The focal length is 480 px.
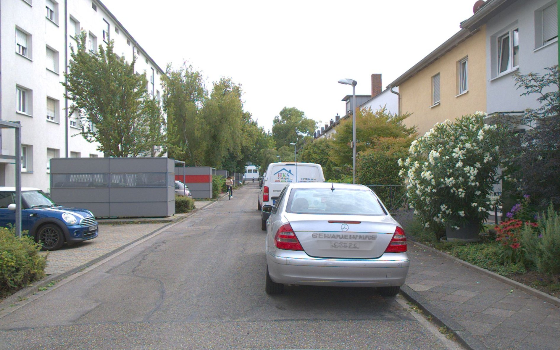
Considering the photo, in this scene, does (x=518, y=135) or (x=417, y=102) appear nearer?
(x=518, y=135)

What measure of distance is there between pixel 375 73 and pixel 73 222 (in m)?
31.7

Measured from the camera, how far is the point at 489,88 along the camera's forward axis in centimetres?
1485

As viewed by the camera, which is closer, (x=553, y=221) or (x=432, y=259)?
(x=553, y=221)

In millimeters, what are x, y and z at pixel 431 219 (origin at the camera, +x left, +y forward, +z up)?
(-3218, 10144, -894)

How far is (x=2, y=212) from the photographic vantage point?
11191 mm

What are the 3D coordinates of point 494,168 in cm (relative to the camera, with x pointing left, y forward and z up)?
(-481, 1067, 13)

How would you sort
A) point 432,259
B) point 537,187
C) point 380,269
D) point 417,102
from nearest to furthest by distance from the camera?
1. point 380,269
2. point 537,187
3. point 432,259
4. point 417,102

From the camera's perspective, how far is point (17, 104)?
2399 centimetres

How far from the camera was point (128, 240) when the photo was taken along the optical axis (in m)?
12.6

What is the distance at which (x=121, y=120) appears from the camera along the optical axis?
23.2 m

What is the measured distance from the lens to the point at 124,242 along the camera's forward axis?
1228 cm

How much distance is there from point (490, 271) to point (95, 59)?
21012 millimetres

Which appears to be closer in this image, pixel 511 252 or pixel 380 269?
pixel 380 269

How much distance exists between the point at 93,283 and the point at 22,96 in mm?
21132

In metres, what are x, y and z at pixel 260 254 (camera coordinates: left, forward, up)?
(0.40, 9.73, -1.54)

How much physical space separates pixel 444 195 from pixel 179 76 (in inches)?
1675

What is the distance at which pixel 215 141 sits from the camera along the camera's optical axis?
51.0 meters

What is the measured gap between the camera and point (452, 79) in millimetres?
17715

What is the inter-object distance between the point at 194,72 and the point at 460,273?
45.5 m

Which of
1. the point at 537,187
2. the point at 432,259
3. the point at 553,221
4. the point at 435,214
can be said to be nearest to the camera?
the point at 553,221

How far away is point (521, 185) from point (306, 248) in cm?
554

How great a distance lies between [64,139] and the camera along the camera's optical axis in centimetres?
2942
